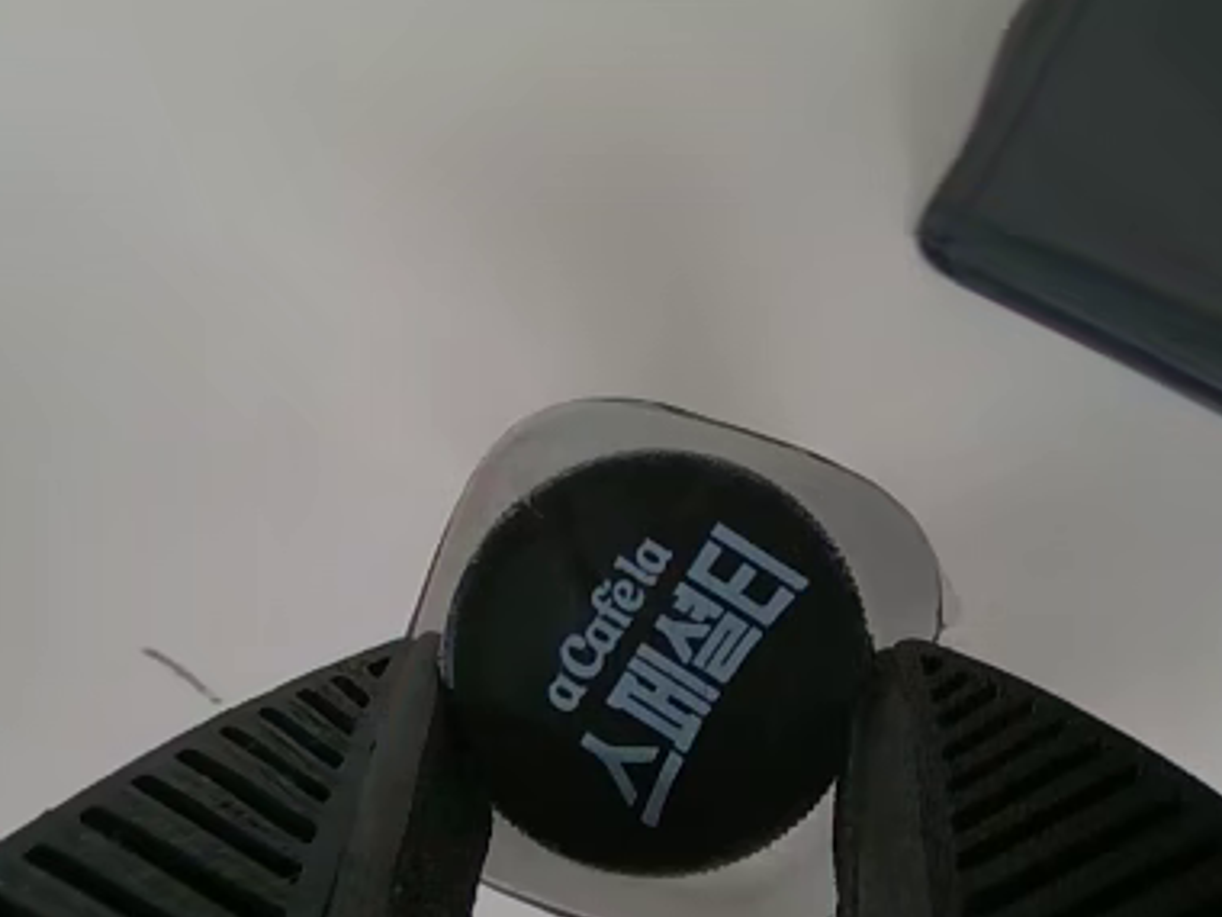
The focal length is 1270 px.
> Looking at the black cap, how wide is it in inches? Return JSON.
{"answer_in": 1.4}
> What's the distance to the black cap from the camera position in inches? Return JSON.
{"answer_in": 4.3}
